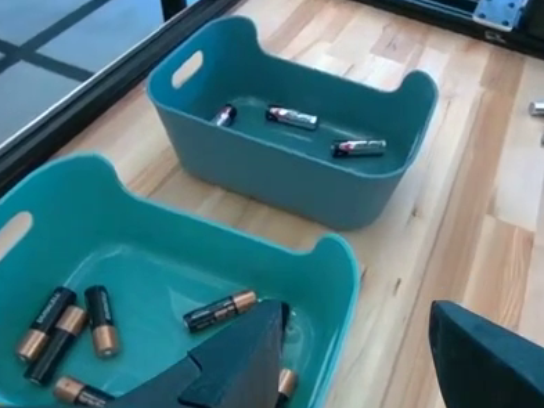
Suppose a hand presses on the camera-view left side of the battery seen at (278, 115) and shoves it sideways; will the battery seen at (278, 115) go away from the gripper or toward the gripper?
Toward the gripper
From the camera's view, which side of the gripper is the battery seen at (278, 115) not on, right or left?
Right
